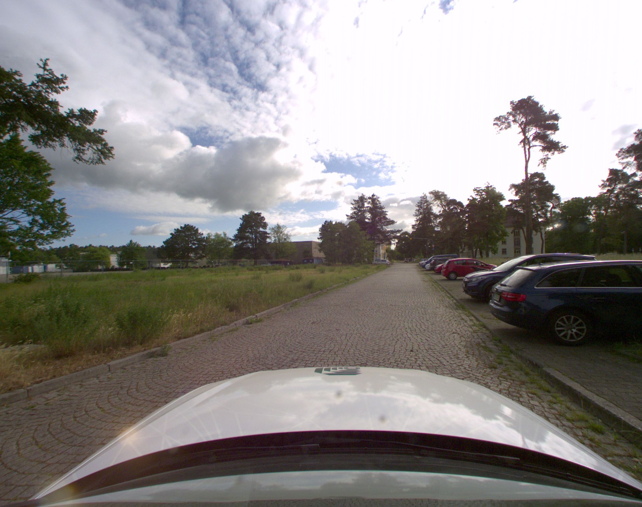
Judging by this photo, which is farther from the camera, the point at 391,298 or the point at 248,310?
the point at 391,298

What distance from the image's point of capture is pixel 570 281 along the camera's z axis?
4828 millimetres

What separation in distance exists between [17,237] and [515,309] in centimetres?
2693

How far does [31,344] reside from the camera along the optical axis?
4.91 metres

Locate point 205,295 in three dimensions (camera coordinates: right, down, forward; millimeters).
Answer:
(-3908, 1424, 9633)

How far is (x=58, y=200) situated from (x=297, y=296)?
66.4 feet

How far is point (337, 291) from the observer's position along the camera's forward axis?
14.0 meters

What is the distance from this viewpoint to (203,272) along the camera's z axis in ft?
120

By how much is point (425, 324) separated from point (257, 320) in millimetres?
4500

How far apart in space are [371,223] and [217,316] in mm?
73058

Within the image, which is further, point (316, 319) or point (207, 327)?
point (316, 319)

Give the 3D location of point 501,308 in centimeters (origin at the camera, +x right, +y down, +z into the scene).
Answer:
(348, 105, 518)

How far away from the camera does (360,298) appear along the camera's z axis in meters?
10.9

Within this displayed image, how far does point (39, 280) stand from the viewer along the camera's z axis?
22513 mm

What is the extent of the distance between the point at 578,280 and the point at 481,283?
460 cm

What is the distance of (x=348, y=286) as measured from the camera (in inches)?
673

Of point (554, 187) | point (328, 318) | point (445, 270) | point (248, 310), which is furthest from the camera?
point (554, 187)

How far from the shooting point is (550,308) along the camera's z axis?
4.71 meters

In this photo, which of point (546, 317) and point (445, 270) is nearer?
point (546, 317)

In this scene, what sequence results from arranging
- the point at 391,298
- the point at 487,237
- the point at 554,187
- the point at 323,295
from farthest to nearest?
the point at 487,237, the point at 554,187, the point at 323,295, the point at 391,298

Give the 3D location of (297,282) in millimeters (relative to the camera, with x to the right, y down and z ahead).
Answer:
(-1194, 1529, 14776)

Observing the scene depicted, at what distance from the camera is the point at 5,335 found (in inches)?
236

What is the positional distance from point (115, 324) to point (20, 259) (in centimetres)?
2336
